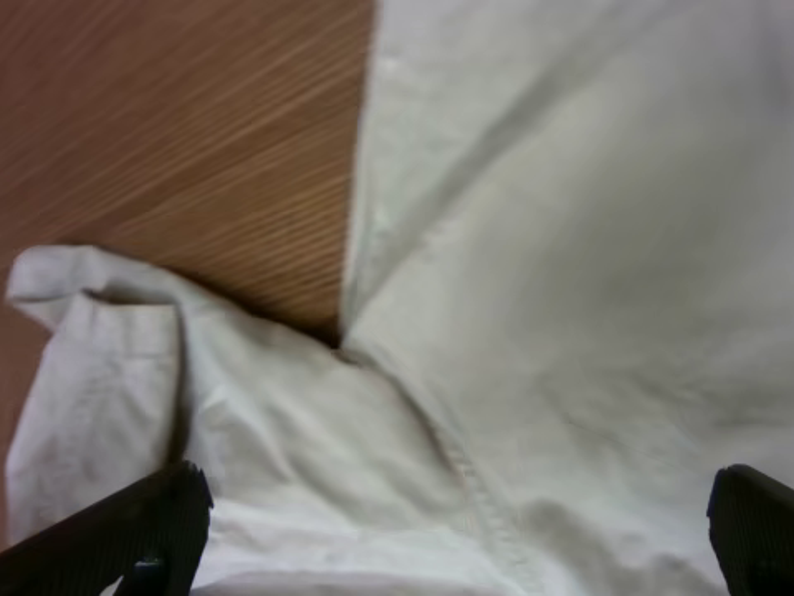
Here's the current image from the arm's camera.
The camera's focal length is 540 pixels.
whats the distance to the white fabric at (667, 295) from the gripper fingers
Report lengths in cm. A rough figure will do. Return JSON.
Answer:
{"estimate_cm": 16}
